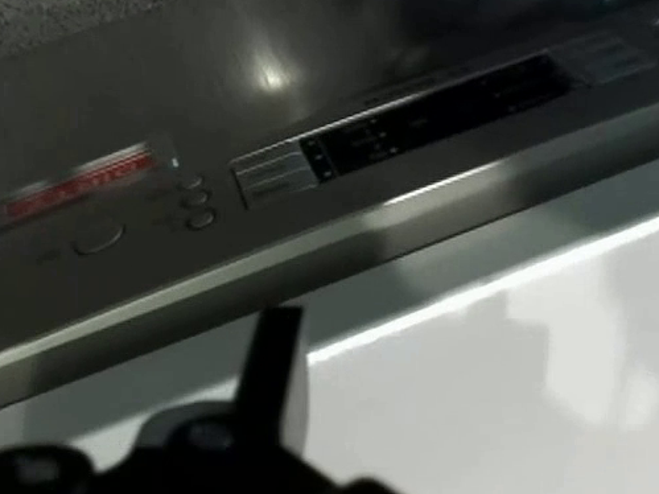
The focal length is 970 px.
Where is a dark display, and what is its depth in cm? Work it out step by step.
Pixel: (517, 87)
Endpoints: (309, 161), (563, 71)
Span in the image = √((563 − 309)² + (161 − 71)²) = 269 px
True span ≈ 11.6 cm
Distance = focal length × true span ÷ span in the image = 970 × 11.6 ÷ 269 = 41.8 cm
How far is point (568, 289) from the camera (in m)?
0.342
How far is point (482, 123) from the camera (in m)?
0.395
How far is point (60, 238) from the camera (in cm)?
40.4
